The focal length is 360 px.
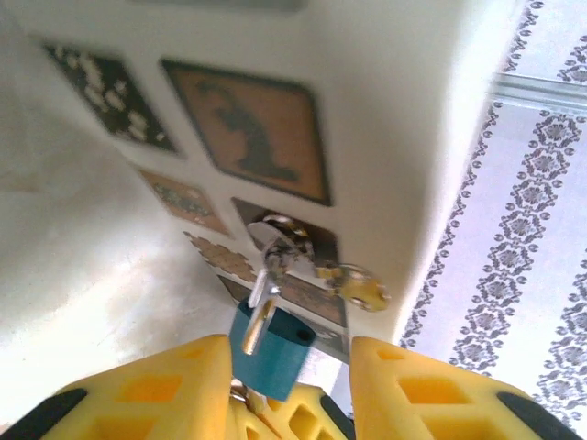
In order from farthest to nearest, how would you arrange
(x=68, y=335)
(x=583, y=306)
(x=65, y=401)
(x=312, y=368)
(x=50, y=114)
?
1. (x=583, y=306)
2. (x=312, y=368)
3. (x=68, y=335)
4. (x=50, y=114)
5. (x=65, y=401)

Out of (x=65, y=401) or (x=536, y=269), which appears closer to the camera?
(x=65, y=401)

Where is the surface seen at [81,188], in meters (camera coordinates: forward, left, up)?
(0.093, 0.054, 0.009)

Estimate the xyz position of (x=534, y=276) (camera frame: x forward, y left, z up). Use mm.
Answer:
(619, -428, -93)

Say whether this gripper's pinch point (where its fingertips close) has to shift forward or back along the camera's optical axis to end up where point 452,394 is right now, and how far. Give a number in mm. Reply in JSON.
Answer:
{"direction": "back", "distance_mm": 25}

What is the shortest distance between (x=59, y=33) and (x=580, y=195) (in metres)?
0.767

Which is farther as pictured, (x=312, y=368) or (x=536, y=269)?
(x=536, y=269)

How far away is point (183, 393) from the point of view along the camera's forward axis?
0.064 metres

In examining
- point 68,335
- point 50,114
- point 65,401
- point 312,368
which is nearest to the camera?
point 65,401

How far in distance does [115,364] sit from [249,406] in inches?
1.95

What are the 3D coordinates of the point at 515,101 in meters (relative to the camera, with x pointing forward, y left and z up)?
(0.658, -0.421, 0.224)

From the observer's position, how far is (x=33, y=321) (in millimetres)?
94

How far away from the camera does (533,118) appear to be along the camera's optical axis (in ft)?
2.129

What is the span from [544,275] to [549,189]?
0.151 meters

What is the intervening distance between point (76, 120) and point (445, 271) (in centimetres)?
68.9

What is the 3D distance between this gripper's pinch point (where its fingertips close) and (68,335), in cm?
6.6

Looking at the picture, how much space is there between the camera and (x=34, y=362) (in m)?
0.098

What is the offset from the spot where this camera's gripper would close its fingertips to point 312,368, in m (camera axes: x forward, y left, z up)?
(0.347, -0.030, -0.143)

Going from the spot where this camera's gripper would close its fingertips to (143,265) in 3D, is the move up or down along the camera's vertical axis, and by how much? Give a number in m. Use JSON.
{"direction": "up", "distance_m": 0.020}

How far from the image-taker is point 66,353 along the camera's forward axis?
10.6cm

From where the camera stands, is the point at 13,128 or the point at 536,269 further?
the point at 536,269

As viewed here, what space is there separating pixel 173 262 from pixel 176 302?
2.1cm

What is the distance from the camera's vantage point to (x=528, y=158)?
0.645m

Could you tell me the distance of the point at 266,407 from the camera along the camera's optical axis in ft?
0.413

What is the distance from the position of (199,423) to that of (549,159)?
2.488ft

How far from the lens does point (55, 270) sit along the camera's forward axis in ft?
0.310

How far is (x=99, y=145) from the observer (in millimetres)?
94
